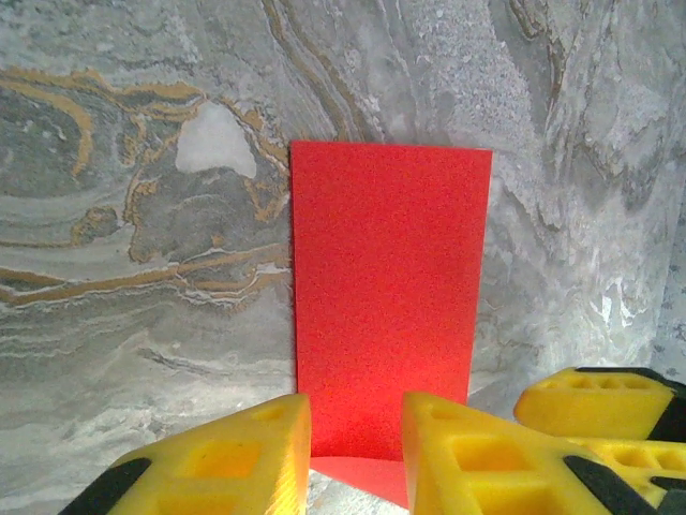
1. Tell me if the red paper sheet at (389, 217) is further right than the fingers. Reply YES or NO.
YES
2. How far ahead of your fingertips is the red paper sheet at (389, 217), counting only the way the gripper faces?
7.3 centimeters
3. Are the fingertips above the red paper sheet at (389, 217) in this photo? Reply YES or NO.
NO
